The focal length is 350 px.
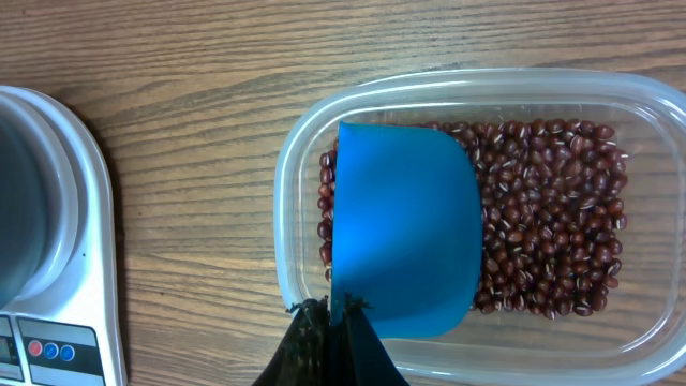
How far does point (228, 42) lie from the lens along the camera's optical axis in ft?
0.724

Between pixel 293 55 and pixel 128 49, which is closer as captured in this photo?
pixel 293 55

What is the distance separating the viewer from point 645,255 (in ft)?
0.595

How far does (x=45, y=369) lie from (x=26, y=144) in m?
0.169

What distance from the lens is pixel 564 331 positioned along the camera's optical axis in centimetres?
19.3

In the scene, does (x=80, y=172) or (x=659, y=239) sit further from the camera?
(x=80, y=172)

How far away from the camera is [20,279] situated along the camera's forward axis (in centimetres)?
19.9

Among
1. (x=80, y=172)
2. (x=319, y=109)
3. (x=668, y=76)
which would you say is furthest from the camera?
(x=80, y=172)

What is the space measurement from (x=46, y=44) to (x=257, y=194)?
194 mm

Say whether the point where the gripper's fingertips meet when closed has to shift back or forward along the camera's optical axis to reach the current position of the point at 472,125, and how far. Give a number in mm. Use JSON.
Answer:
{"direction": "forward", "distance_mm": 74}

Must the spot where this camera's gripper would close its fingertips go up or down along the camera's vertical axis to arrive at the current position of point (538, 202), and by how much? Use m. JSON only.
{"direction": "up", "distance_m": 0.030}

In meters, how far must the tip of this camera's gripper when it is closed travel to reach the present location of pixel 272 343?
0.159

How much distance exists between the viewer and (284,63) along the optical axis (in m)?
0.214

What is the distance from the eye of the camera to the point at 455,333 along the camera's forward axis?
205mm

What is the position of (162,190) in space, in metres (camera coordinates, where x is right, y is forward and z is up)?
(-0.123, 0.240, 0.001)

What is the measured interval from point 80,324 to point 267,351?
13.1 cm

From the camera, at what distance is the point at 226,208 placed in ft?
0.756

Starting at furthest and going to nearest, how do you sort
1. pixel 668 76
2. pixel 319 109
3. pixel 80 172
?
pixel 80 172 > pixel 668 76 > pixel 319 109

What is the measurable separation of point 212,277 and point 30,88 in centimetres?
19.7

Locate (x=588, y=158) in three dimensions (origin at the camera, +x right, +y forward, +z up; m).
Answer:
(0.108, 0.149, 0.014)

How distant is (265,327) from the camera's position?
9.12 inches

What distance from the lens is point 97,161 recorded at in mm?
230

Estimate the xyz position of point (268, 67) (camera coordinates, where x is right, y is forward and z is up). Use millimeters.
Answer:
(-45, 217, 78)

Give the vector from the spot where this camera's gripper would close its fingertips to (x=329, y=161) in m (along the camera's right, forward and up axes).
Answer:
(-0.005, 0.073, 0.049)

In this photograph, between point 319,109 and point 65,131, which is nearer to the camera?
point 319,109

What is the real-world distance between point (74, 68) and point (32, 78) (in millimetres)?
38

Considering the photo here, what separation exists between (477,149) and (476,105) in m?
0.027
